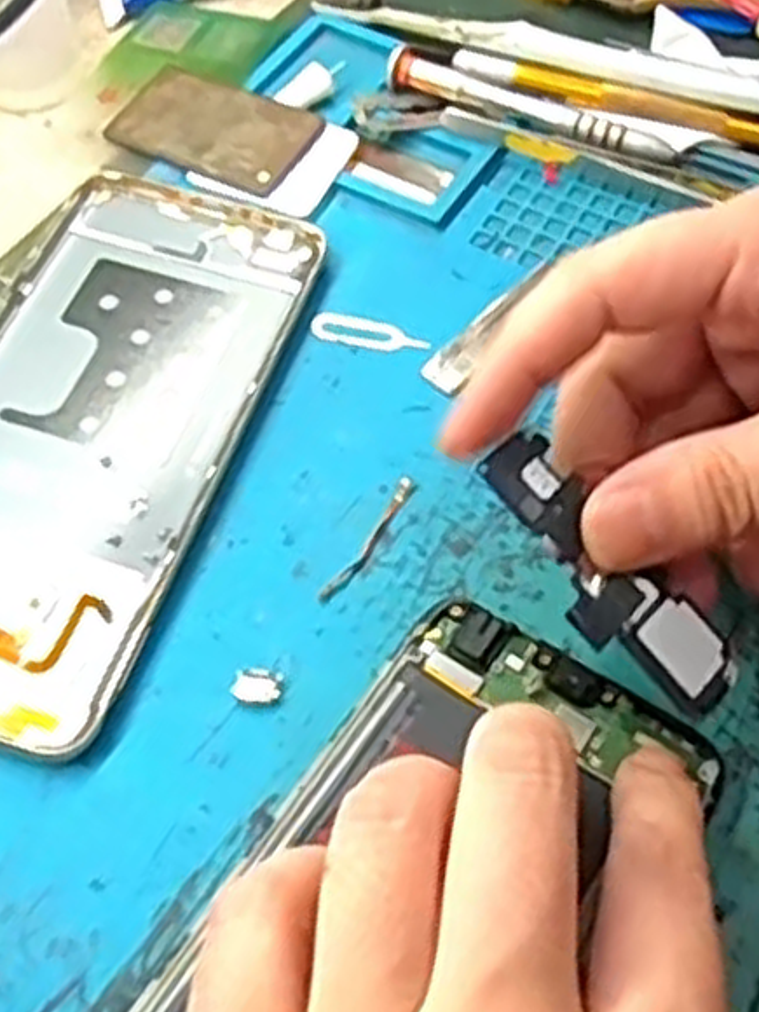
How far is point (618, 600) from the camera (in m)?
0.236
